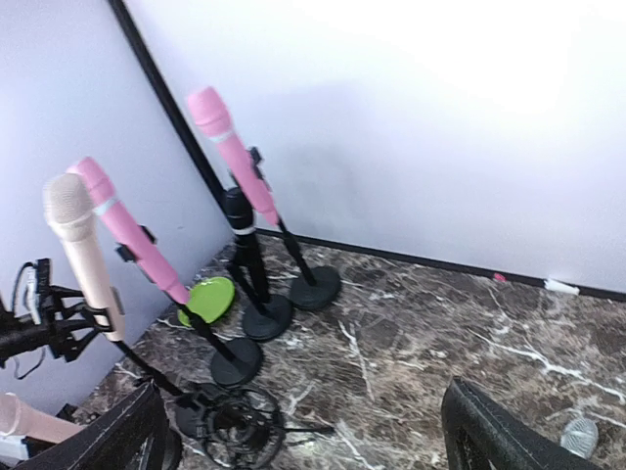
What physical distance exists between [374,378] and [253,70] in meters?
0.571

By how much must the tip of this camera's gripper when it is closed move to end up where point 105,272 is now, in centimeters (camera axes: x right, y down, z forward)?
(-21.8, -1.2, 22.9)

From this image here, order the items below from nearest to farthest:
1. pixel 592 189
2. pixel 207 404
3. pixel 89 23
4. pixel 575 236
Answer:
pixel 207 404, pixel 592 189, pixel 575 236, pixel 89 23

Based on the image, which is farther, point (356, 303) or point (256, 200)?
point (356, 303)

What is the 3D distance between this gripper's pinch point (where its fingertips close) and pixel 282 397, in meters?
0.466

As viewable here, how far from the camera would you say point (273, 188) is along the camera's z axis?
0.789 metres

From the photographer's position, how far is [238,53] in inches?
22.04

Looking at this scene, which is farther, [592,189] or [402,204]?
[402,204]

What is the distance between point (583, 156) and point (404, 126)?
271 millimetres

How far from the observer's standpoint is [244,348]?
1.959 feet

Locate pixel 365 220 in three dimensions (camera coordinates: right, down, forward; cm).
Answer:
(12.6, -3.1, 67.9)

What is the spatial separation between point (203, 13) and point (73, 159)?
1.412 ft

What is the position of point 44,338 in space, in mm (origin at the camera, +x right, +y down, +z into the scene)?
(-394, 155, 387)

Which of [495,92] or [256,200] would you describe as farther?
[256,200]

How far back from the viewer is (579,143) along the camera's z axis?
32.3 centimetres

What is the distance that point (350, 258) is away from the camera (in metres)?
0.706

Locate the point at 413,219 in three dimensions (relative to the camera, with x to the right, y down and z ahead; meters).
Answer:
(0.202, -0.030, 0.599)

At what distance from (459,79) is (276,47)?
305 mm

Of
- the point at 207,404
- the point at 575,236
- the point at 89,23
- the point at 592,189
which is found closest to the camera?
the point at 207,404

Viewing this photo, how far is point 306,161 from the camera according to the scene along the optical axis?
2.164 ft

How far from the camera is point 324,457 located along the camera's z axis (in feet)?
1.323

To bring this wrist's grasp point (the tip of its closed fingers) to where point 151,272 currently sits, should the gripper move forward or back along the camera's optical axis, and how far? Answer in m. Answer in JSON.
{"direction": "forward", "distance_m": 0.308}

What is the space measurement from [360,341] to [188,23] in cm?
69.8

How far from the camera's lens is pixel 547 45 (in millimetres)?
276

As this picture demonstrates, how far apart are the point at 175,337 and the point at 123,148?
18.52 inches

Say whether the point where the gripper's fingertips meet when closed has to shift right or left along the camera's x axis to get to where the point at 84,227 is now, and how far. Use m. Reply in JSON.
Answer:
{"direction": "left", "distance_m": 0.199}

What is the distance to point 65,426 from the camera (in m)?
0.293
